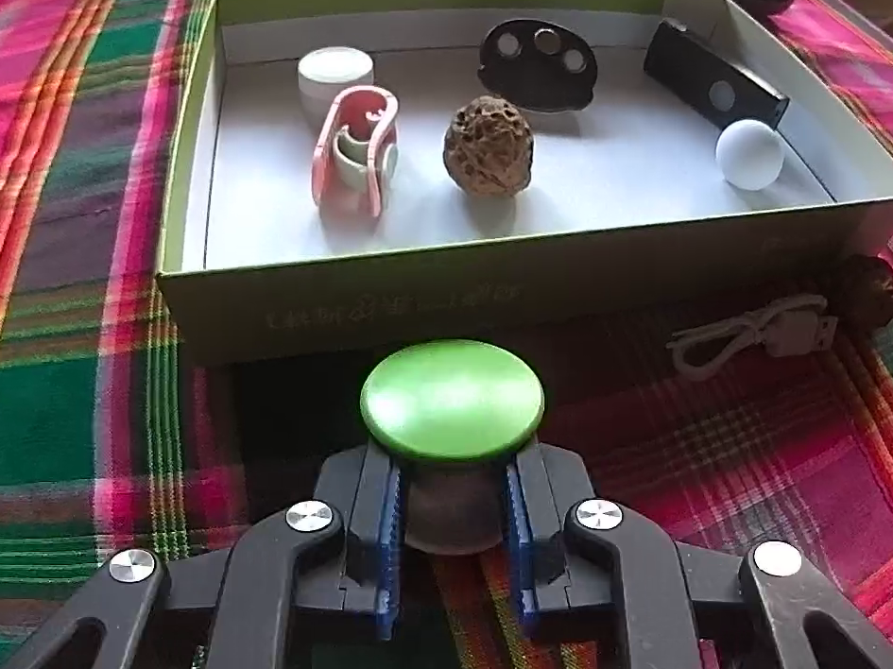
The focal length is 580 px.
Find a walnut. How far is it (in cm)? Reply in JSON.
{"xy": [489, 142], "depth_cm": 16.6}
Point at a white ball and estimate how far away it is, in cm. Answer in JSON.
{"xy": [751, 151], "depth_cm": 19.0}
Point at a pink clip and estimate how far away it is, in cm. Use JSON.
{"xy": [357, 138], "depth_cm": 18.4}
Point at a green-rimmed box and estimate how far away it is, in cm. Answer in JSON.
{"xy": [426, 279], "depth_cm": 12.7}
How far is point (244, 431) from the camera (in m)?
0.129
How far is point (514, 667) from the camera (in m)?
0.098
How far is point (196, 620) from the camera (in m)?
0.062
